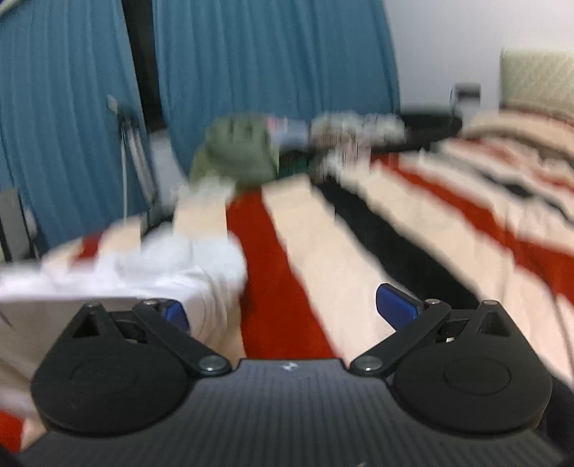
I want to know how far pixel column 176, row 172 is from the camera. I need it in metres. Leave out the unit.
Answer:
1.54
Give me the depth of pixel column 204, row 28. I need it in metres. Leave out the unit.
Answer:
1.24
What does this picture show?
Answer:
A black two-fingered gripper is held over a bed with a striped red, black and cream cover and a pale bunched-up cloth at the left, with blue curtains and a white wall behind.
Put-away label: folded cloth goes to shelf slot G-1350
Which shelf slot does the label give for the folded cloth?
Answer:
Slot G-1350
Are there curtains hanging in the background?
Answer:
Yes, there are.
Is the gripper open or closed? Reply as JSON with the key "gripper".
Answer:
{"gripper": "open"}
